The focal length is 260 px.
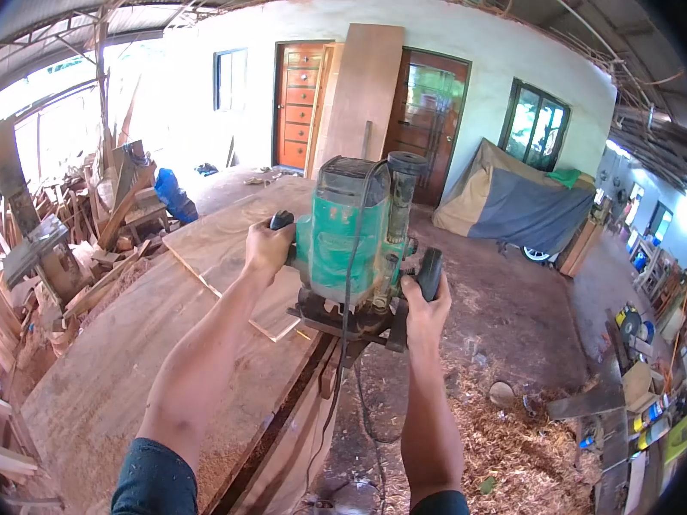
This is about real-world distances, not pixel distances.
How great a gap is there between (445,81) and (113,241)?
168.92 inches

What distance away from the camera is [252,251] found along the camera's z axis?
0.383 meters

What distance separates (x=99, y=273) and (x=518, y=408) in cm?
360.4

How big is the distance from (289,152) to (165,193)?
2.569 m

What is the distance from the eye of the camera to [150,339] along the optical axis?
0.750 m

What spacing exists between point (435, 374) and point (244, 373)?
629 mm

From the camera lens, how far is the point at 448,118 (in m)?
2.829

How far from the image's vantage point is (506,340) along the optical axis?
1.909 meters

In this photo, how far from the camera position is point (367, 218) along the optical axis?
11.74 inches

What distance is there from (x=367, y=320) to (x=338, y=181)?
22.2cm

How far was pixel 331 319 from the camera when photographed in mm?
416

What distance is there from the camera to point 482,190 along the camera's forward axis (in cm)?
258.3

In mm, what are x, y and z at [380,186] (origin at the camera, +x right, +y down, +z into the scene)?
(42, -79, 287)

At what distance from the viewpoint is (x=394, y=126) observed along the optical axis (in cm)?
289.7

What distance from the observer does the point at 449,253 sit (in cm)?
290.0

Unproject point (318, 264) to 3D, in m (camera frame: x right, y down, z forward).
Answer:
(-0.033, 0.010, 0.354)

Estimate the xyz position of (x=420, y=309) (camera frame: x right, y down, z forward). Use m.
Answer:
(0.104, 0.070, 0.340)
